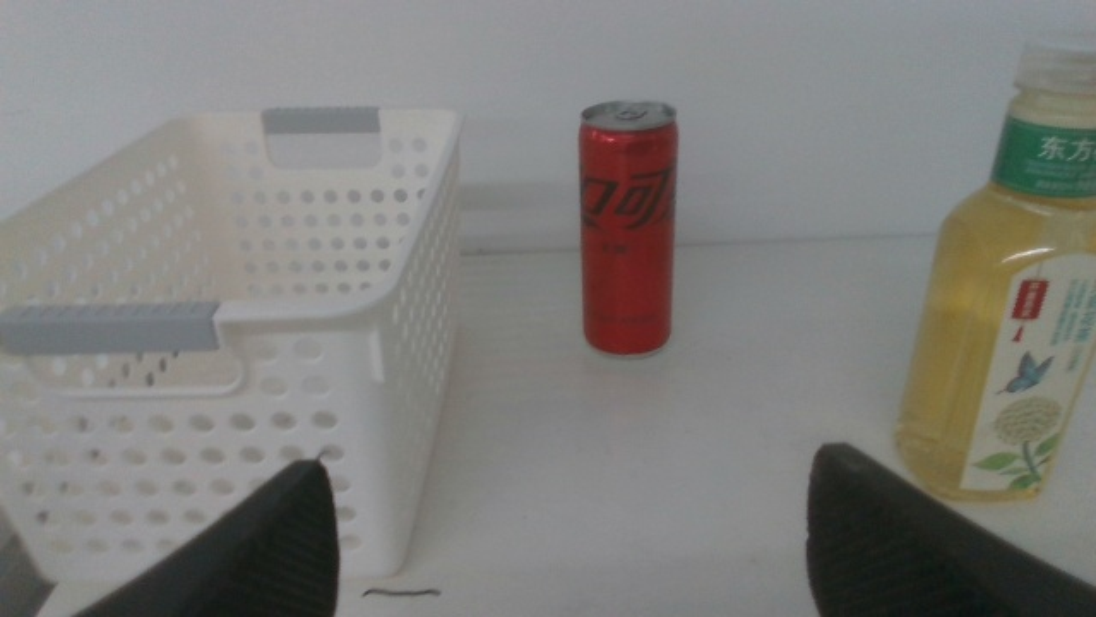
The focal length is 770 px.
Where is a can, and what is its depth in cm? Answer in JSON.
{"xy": [625, 230], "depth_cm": 43.7}
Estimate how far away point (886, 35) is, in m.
0.571
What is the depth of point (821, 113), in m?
0.598
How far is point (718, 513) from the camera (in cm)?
36.7
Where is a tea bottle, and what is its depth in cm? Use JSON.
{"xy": [1011, 293], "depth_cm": 30.4}
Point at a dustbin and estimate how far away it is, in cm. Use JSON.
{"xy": [343, 223], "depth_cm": 49.4}
